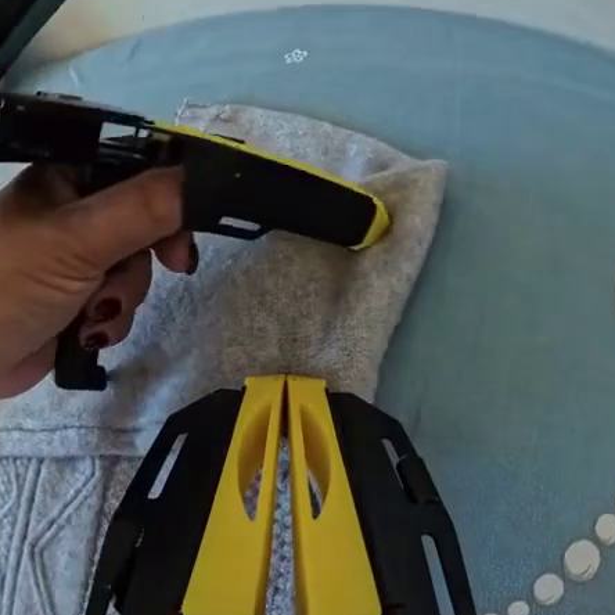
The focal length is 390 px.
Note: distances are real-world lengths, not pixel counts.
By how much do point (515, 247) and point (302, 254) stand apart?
0.393ft

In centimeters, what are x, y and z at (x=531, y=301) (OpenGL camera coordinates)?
(11.8, 0.8, -18.9)

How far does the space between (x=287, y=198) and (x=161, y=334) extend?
0.348ft

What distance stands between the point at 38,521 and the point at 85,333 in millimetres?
124

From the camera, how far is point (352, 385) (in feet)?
0.552

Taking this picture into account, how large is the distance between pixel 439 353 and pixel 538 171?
0.147m

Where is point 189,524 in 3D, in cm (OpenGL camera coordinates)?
(-2.3, -4.2, -6.5)

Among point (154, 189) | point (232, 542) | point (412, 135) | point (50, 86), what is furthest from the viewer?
point (50, 86)

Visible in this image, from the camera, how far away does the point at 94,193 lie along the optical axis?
0.127 metres

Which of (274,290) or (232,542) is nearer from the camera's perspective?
(232,542)

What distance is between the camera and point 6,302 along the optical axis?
112 mm

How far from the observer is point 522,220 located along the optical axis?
210 millimetres

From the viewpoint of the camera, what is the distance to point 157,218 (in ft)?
0.421

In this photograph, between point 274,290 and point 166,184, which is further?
point 274,290

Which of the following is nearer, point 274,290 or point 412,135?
point 274,290

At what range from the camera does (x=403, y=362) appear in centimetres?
18.7

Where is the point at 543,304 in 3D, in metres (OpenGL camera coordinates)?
(0.125, 0.007, -0.187)

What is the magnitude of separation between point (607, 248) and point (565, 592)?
7.38 inches

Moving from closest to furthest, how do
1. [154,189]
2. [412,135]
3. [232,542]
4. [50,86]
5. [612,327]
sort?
1. [232,542]
2. [154,189]
3. [612,327]
4. [412,135]
5. [50,86]

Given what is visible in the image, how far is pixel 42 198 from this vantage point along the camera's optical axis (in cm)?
11.8

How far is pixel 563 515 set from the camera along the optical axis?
138 millimetres

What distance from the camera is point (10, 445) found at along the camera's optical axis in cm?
19.5

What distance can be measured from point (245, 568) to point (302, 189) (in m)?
0.130
